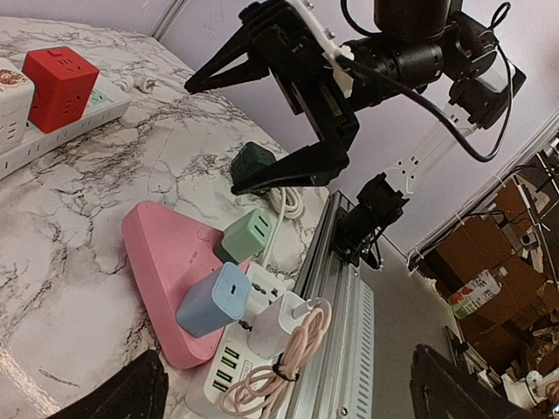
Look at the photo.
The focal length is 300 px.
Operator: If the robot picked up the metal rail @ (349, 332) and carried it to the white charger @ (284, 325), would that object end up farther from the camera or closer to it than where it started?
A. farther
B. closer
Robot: B
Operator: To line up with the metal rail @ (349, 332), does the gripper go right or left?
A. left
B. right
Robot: B
